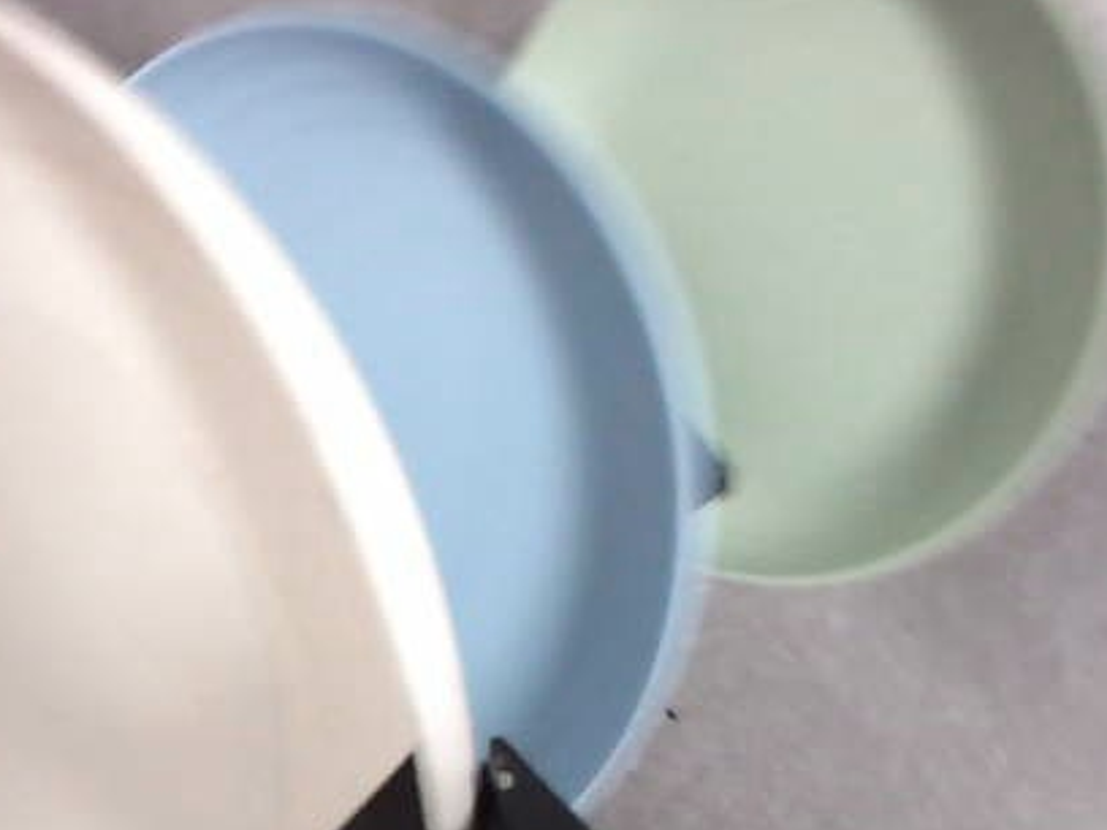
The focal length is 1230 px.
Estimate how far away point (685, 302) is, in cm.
38.2
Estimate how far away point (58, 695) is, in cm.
17.1
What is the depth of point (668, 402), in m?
0.250
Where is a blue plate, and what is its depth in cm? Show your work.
Position in the image: (492, 288)
Edges: (310, 13), (667, 684)
Apparent span = √((667 - 310)² + (684 - 13)²) = 760 px
Real span ≈ 16.3 cm
Distance = focal length · real span / apparent span = 1230 · 16.3 / 760 = 26.4 cm
